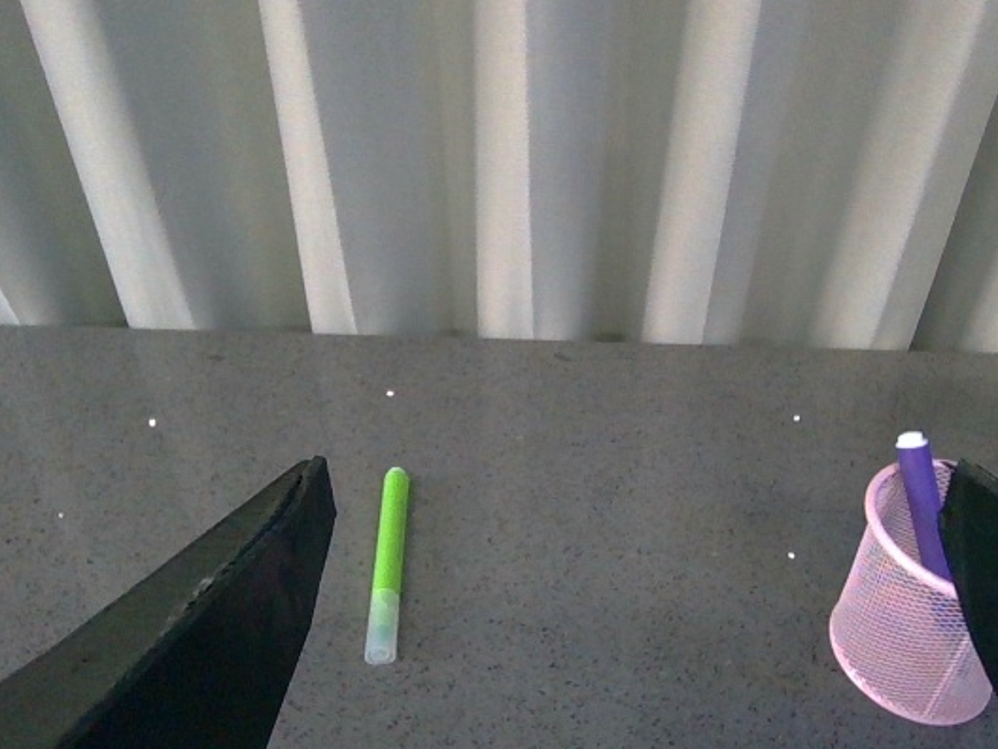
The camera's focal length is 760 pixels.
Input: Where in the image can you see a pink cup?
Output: (902, 627)
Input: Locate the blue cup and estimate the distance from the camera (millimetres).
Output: not in view
